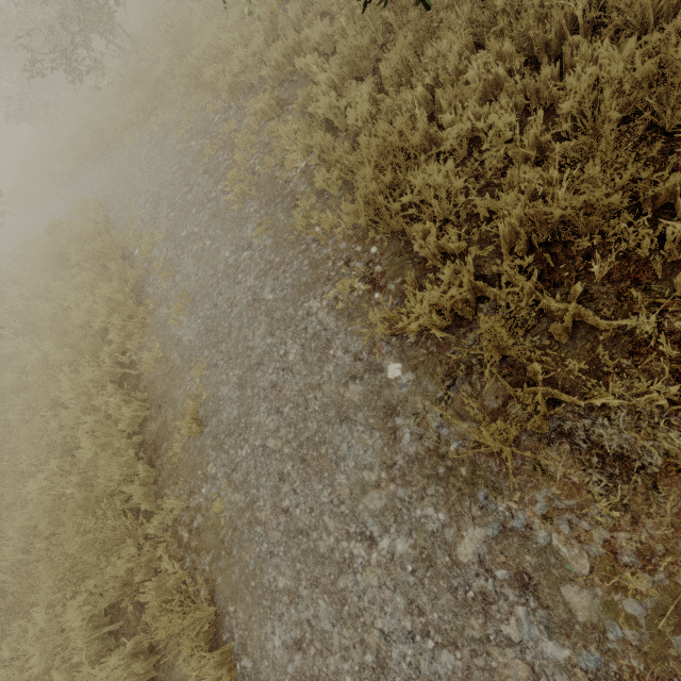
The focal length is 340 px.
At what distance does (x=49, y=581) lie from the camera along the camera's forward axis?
3.85 meters

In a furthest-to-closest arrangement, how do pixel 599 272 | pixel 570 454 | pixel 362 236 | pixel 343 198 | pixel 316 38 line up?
1. pixel 316 38
2. pixel 343 198
3. pixel 362 236
4. pixel 599 272
5. pixel 570 454

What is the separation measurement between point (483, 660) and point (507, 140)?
418cm

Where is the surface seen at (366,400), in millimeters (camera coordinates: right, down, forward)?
(244, 563, 3189)

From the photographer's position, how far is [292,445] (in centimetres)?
348

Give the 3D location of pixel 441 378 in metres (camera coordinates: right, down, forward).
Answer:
(0.85, 0.32, 2.88)

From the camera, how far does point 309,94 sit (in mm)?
5551

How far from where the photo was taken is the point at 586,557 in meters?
2.03

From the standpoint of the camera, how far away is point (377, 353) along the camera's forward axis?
10.7 feet

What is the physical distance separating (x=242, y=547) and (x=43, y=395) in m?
5.81

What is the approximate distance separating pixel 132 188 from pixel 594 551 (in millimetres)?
11581

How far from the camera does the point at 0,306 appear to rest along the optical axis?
10.8 metres

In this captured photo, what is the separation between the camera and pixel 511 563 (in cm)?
221

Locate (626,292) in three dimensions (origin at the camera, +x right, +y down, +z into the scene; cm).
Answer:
(199, -34, 238)

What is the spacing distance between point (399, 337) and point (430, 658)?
7.70 ft

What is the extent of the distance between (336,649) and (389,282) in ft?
10.3

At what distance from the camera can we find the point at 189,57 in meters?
8.95

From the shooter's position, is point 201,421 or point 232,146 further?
point 232,146

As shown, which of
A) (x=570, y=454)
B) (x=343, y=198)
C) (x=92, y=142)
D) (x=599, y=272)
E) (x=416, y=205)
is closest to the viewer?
(x=570, y=454)

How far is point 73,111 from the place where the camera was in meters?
16.9

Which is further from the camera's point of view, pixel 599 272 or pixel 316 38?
pixel 316 38

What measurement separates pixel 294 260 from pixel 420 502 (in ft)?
10.5

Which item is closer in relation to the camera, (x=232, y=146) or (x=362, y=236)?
(x=362, y=236)
